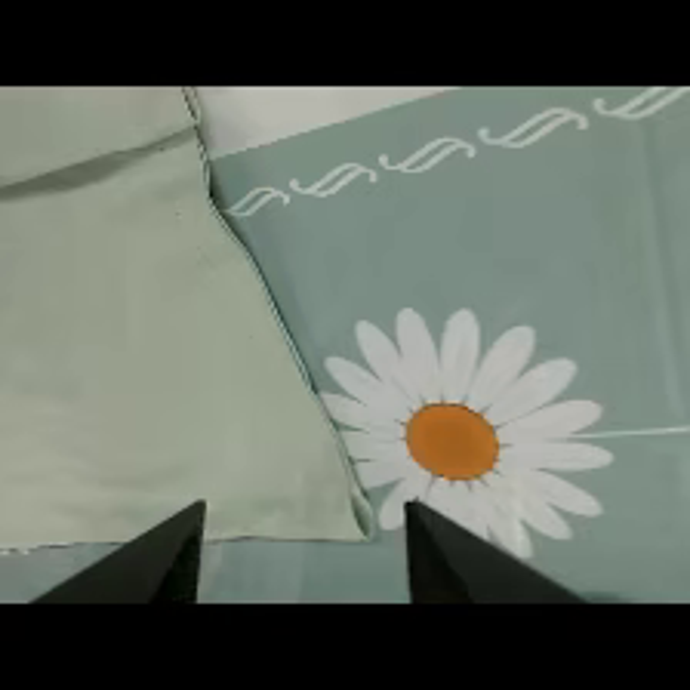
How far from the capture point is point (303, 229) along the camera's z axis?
0.901ft

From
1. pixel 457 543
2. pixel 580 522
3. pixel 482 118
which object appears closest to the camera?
pixel 457 543

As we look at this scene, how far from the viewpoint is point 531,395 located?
0.276 metres

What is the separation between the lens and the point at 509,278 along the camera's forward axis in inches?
10.09

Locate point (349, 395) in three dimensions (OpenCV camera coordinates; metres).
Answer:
(0.022, 0.005, 0.306)

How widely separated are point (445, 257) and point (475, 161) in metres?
0.036

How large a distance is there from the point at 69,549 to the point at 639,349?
35.4cm

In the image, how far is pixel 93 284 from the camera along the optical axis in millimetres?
324

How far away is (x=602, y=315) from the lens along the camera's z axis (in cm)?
25.1

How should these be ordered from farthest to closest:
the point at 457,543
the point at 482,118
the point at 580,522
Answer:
the point at 580,522 > the point at 482,118 > the point at 457,543

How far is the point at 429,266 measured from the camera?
0.868 feet

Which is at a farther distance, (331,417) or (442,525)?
(331,417)

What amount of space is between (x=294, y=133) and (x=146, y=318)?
0.373ft

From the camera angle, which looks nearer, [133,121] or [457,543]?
[457,543]

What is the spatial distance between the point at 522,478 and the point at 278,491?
0.119m

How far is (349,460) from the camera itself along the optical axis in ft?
1.076

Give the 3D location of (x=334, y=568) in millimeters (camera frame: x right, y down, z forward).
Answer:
(18, 96, 369)

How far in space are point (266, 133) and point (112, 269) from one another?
0.100 m

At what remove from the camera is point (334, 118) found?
24.9 cm

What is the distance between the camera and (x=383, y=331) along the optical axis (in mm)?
285

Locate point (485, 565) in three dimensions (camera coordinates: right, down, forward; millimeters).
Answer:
(39, 38, 150)

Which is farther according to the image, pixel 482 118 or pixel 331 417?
pixel 331 417

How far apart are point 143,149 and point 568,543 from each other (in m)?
0.242
